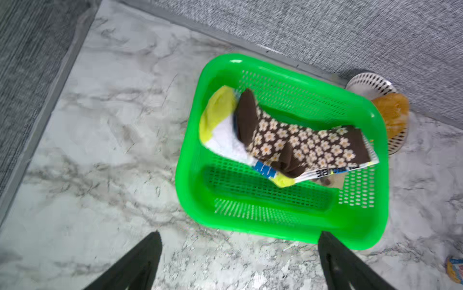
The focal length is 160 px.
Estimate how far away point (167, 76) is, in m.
0.340
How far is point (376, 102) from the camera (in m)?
0.381
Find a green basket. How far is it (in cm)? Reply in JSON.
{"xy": [229, 197], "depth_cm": 32.2}
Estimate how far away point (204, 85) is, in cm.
25.4
